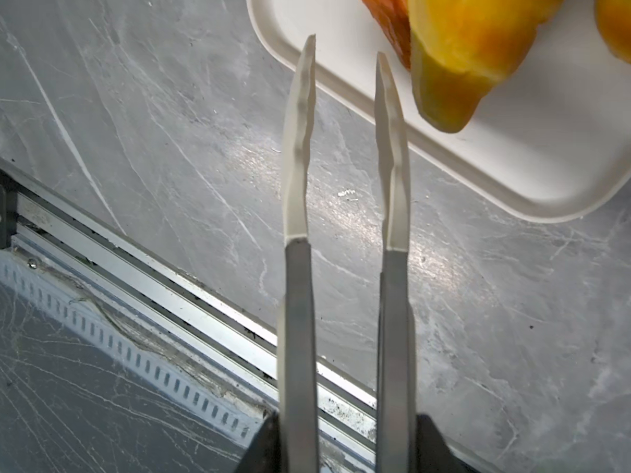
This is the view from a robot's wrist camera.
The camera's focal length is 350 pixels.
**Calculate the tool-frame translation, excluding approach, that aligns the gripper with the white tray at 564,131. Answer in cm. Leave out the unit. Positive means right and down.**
(11.5, -5.0)

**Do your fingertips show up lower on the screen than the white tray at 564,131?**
yes

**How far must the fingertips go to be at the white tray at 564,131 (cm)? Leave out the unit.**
17.4

